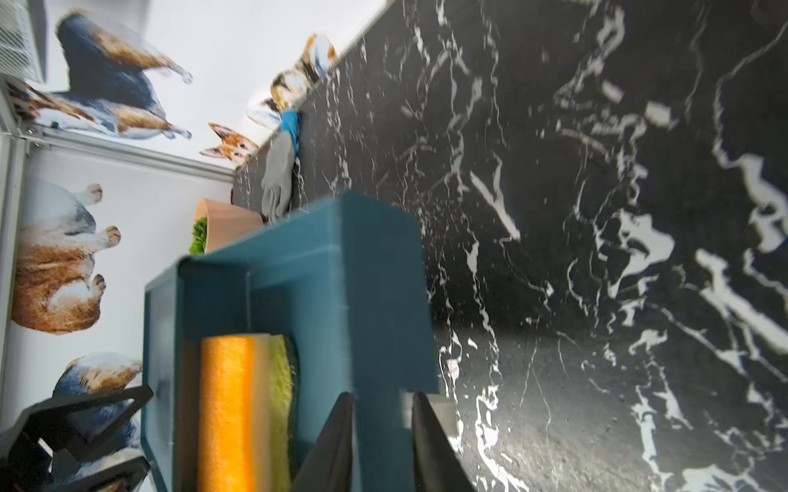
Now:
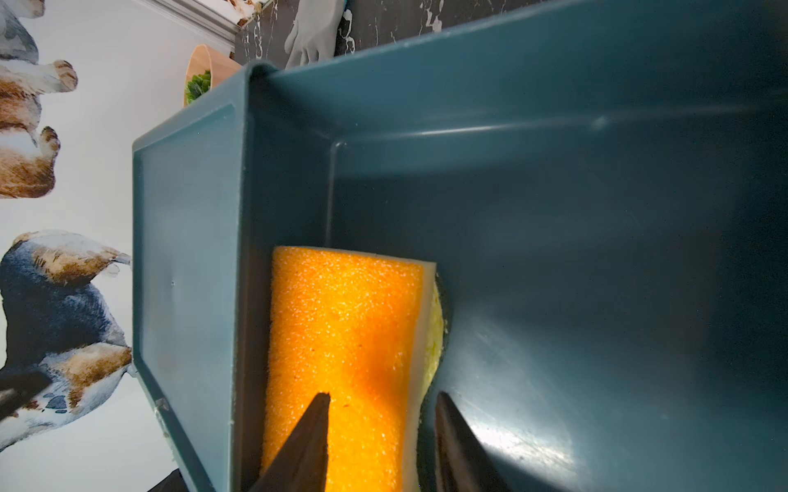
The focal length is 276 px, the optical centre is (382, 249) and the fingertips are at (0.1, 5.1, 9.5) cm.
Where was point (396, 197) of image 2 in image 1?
[280, 294]
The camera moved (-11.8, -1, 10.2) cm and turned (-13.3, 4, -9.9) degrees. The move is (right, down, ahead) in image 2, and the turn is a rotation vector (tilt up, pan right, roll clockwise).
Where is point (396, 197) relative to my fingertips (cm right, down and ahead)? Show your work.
Same point in image 1: (280, 294)
Lens distortion: small
Without the rotation = (280, 294) rotated by (13.3, -4, 9.9) degrees = (257, 210)
Parallax in x = 257 - 396 = -139 px
Pixels from centre = 257 - 382 = -125 px
Depth = (focal length * move right - pixels from centre * move ahead) / parallax = (276 * (-11.8) - (-125) * 10.2) / (-139) = (-3256.8 - (-1275)) / (-139) = -1981.8 / (-139) = 14.3 cm
Right of the camera: about 0.7 cm
Down from the camera: about -2.5 cm
Offset = (right, down, depth) - fingertips = (0.7, -2.5, 14.3) - (0.1, 5.1, 9.5) = (0.6, -7.6, 4.8) cm
If I closed now, would that point be between the fingertips? no
